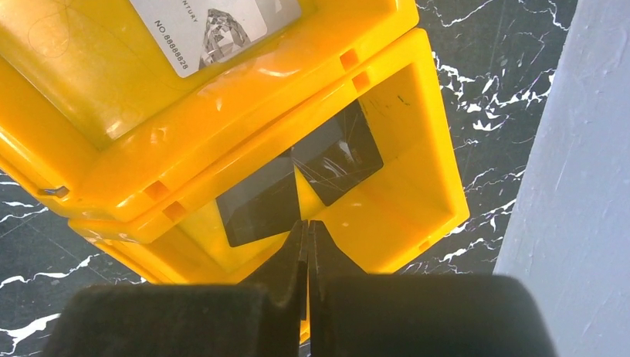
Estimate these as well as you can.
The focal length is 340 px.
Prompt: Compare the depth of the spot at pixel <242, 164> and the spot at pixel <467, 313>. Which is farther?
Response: spot at pixel <242, 164>

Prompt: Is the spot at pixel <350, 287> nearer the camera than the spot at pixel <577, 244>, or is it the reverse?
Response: spot at pixel <350, 287>

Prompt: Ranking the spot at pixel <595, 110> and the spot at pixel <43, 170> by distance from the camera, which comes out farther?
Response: spot at pixel <595, 110>

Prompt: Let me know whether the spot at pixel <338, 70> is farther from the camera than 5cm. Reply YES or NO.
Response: YES

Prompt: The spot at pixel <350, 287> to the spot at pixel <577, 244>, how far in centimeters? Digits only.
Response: 36.7

